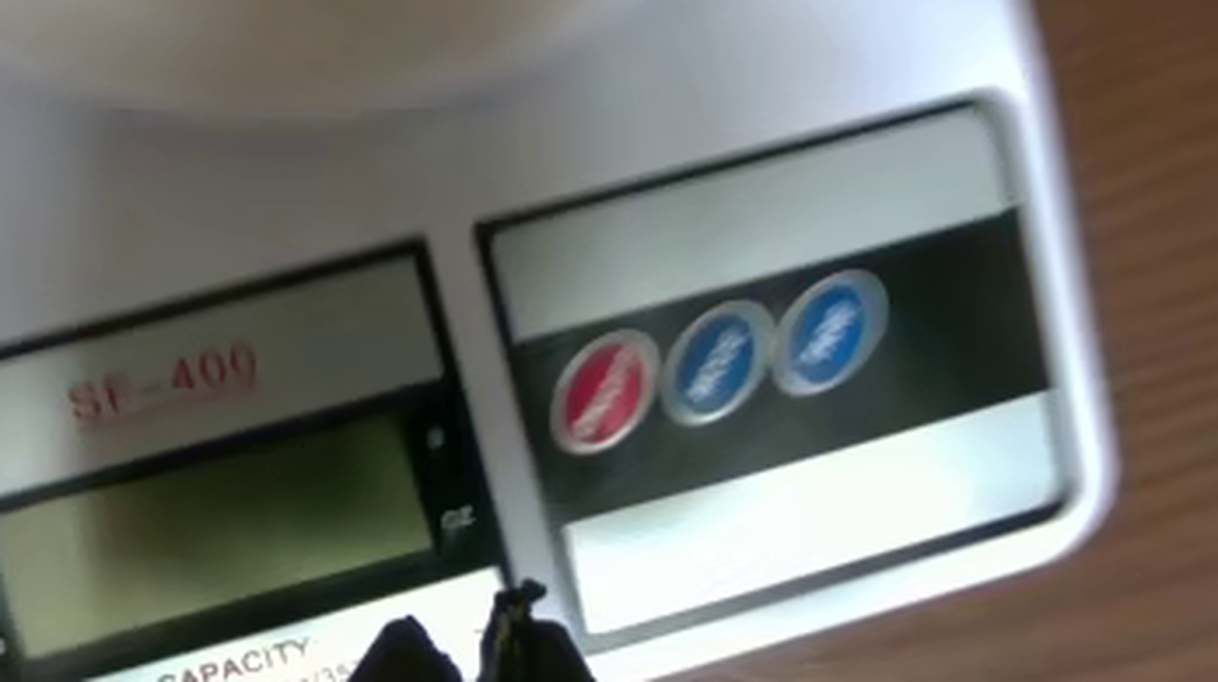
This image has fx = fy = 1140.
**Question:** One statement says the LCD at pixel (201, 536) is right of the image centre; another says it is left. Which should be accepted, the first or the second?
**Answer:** the second

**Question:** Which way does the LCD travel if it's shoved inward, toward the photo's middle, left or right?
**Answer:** right

